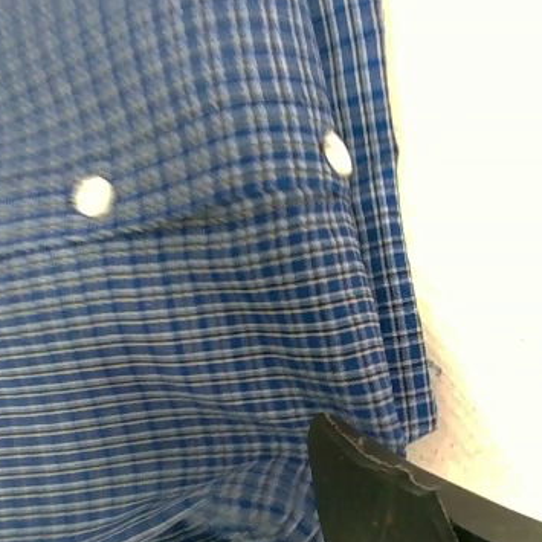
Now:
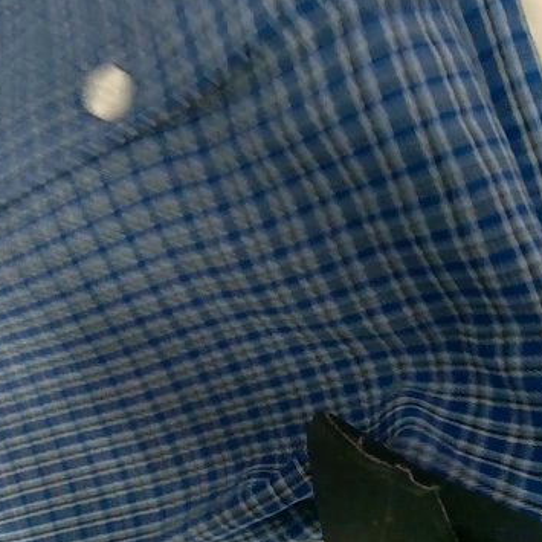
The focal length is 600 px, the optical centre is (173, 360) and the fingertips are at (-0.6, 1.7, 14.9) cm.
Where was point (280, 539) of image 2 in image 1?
out of view
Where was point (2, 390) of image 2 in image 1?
out of view
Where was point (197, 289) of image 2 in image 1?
[135, 360]
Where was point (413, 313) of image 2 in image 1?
[294, 412]
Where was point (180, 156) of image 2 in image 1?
[144, 258]
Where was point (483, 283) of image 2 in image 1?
[341, 404]
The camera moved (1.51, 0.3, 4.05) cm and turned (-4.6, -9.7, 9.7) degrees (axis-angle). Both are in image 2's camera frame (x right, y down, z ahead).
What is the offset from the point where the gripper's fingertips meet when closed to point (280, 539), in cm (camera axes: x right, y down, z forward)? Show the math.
In image 1: out of view, so can't triangulate
Depth by eye: about 17.8 cm
Right of the camera = (x - centre x) * depth / focal length = (280 - 173) * 17.8 / 600 = 3.2 cm
Down from the camera = (y - centre y) * depth / focal length = (539 - 360) * 17.8 / 600 = 5.3 cm
From the fingertips = (right, down, depth) - fingertips = (3.2, 5.3, 17.8) - (-0.6, 1.7, 14.9) = (3.8, 3.6, 2.9) cm
Between the fingers? no
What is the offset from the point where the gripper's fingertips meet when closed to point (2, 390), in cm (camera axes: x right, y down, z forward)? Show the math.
In image 1: out of view, so can't triangulate
Depth by eye: about 21.3 cm
Right of the camera = (x - centre x) * depth / focal length = (2 - 173) * 21.3 / 600 = -6.1 cm
Down from the camera = (y - centre y) * depth / focal length = (390 - 360) * 21.3 / 600 = 1.1 cm
From the fingertips = (right, down, depth) - fingertips = (-6.1, 1.1, 21.3) - (-0.6, 1.7, 14.9) = (-5.5, -0.6, 6.4) cm
Between the fingers? no
